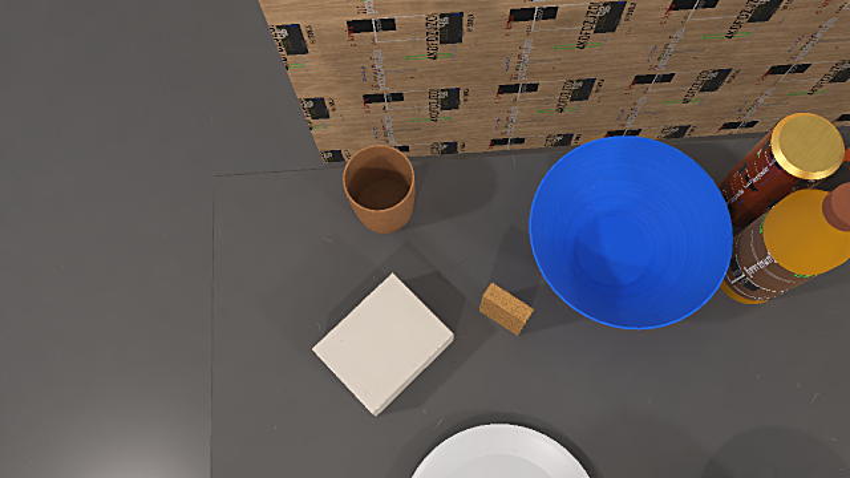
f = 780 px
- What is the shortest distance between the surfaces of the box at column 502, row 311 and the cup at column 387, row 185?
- About 9.5 centimetres
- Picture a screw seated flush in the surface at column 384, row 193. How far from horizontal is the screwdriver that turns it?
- About 90 degrees
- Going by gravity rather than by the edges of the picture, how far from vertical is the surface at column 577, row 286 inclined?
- About 39 degrees
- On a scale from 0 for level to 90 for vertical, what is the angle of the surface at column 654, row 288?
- About 50 degrees
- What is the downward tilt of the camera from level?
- About 74 degrees
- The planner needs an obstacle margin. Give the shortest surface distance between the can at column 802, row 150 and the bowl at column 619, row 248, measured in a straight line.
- About 2.0 centimetres
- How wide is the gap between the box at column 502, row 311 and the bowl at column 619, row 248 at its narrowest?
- About 2.1 centimetres
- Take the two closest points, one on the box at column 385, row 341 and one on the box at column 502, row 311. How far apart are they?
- About 3.4 centimetres
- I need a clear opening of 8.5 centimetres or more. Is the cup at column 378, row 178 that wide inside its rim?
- No
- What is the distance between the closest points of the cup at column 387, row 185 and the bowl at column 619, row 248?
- About 9.7 centimetres
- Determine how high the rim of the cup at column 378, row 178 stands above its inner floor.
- About 6.9 centimetres
